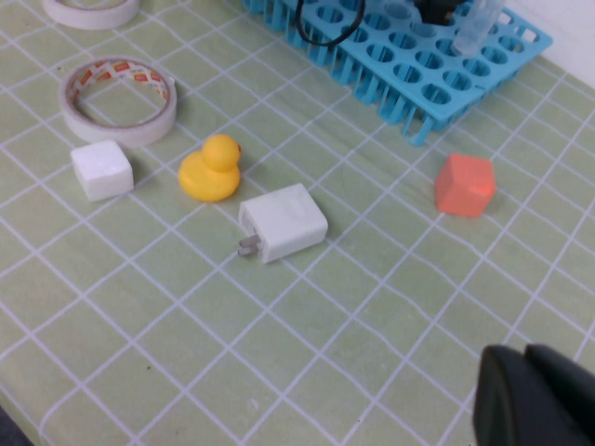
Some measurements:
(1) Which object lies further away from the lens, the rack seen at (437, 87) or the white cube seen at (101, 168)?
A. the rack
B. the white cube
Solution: A. the rack
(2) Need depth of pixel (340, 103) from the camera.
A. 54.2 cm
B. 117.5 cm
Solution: A. 54.2 cm
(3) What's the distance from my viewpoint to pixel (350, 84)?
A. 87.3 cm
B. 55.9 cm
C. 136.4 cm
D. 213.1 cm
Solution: B. 55.9 cm
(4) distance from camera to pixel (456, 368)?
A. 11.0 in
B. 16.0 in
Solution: B. 16.0 in
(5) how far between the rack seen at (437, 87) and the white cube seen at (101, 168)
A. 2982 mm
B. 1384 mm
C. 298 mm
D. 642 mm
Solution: C. 298 mm
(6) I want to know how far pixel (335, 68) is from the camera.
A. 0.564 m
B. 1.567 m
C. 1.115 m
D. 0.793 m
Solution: A. 0.564 m
